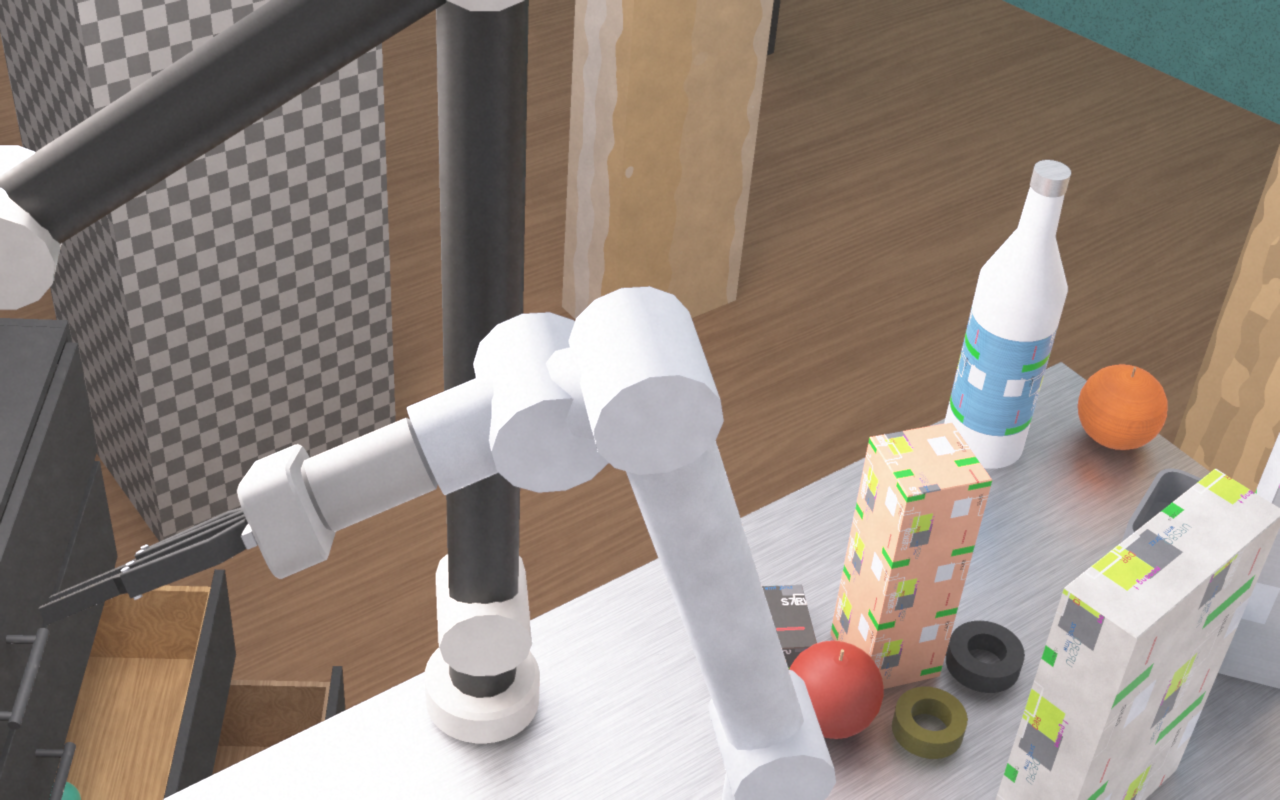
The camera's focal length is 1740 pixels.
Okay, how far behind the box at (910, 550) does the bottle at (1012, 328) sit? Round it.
0.2m
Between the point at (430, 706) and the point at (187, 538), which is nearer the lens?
the point at (187, 538)
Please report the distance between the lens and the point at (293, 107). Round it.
2.4m
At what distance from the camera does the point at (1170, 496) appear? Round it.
1.6m
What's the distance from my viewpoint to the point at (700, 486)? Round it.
0.9m
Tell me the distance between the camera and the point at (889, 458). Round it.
1.3m
